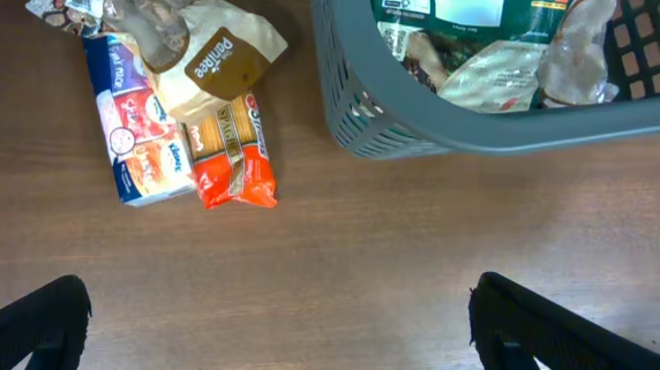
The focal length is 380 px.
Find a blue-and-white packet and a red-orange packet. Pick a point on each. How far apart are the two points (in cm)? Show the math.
Blue-and-white packet: at (135, 128), depth: about 36.9 cm
Red-orange packet: at (233, 157), depth: about 38.7 cm
Difference across the image: about 9.9 cm
Depth difference = 38.7 - 36.9 = 1.8 cm
Straight-line distance = sqrt(difference across the image^2 + depth difference^2) = sqrt(9.9^2 + 1.8^2) = 10.1 cm
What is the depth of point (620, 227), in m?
0.451
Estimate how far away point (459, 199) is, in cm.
44.2
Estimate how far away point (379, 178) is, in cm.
43.9
